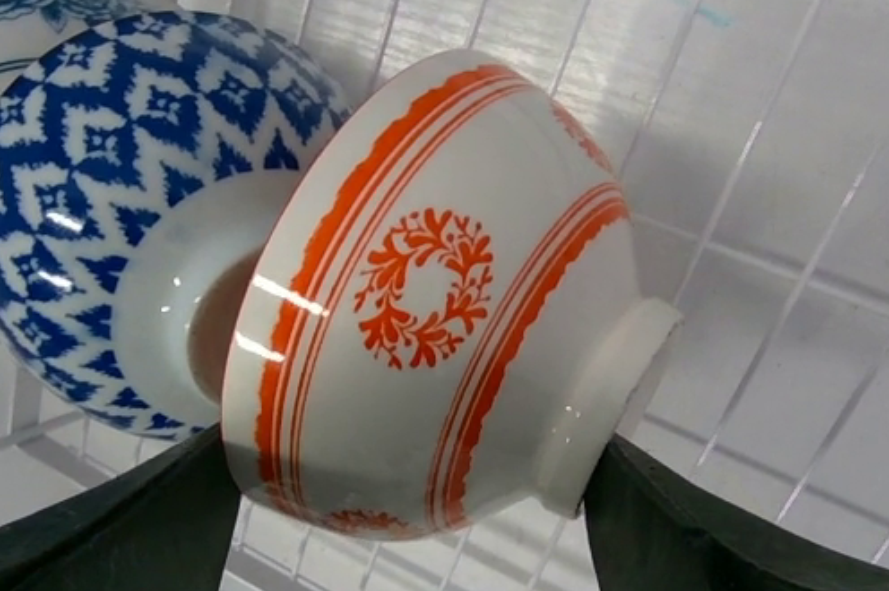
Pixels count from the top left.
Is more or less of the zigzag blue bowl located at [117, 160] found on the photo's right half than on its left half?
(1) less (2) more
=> 1
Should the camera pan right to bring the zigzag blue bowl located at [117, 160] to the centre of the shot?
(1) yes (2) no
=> 2
